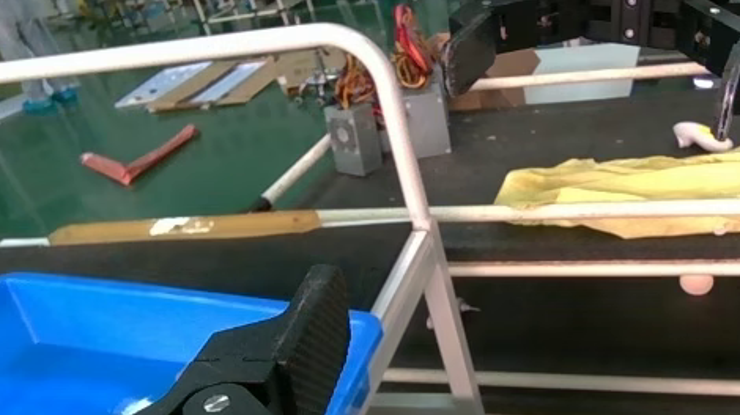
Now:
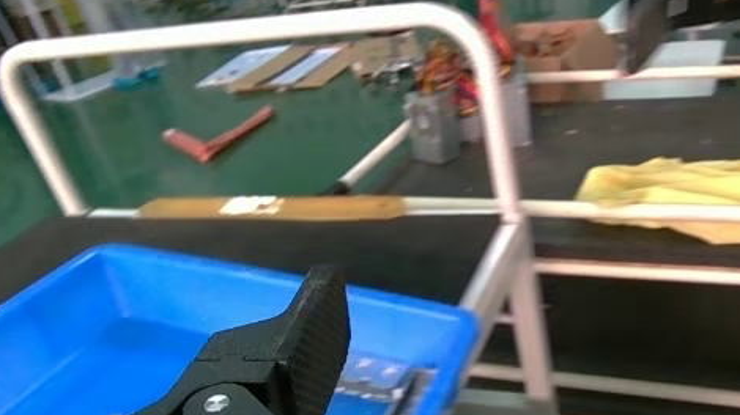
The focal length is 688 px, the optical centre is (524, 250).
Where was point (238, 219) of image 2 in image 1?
[153, 240]
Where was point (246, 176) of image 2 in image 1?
[169, 197]
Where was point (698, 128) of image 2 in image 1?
[611, 128]
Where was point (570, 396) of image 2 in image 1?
[494, 394]
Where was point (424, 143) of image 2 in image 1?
[345, 156]
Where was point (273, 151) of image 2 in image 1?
[197, 170]
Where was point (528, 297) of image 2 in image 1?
[445, 300]
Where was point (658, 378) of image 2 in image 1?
[586, 370]
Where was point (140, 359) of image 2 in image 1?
[53, 383]
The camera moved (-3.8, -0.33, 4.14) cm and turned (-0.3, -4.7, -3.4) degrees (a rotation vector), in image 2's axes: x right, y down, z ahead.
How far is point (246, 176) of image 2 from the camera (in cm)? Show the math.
Same point in image 1: (169, 197)
Lens distortion: small
Corrected for the turn = (169, 197) rotated by (0.3, 4.7, 3.4) degrees = (241, 177)
Parallax in x = 241 - 246 = -5 px, too small to triangulate
Depth ~ 397.7 cm
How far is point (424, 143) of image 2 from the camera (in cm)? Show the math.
Same point in image 1: (345, 156)
Lens distortion: small
Corrected for the turn = (345, 156) rotated by (0.3, 4.7, 3.4) degrees = (410, 145)
Parallax in x = 410 - 424 = -14 px
Pixels from centre = 410 - 524 = -114 px
Depth = (focal length * move right - pixels from centre * move ahead) / parallax = (688 * (-3.8) - (-114) * 4.14) / (-14) = (-2614.4 - (-471.96)) / (-14) = -2142.44 / (-14) = 153.0 cm
